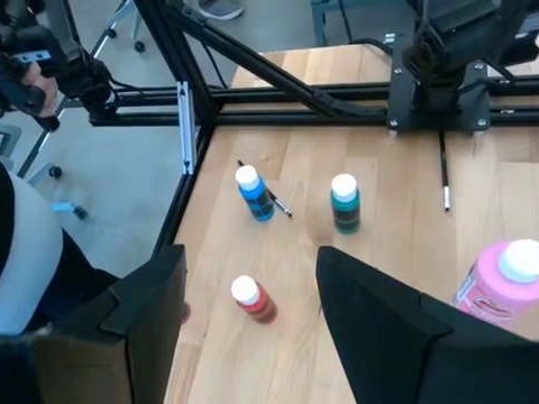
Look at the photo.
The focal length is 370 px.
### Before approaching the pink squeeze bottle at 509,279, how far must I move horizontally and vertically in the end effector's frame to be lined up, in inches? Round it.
Right: 8 in / down: 4 in.

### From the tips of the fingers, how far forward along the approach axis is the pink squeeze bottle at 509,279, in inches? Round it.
6 in.

